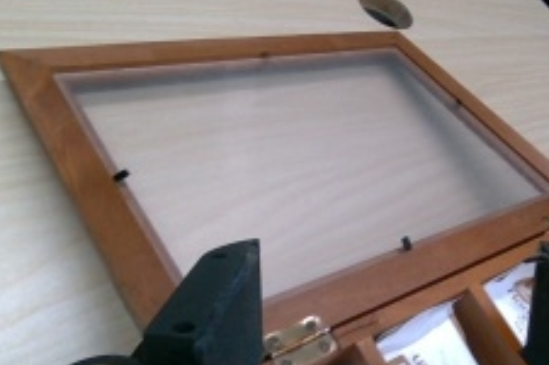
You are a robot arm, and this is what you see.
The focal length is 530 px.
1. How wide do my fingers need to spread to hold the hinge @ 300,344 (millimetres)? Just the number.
15
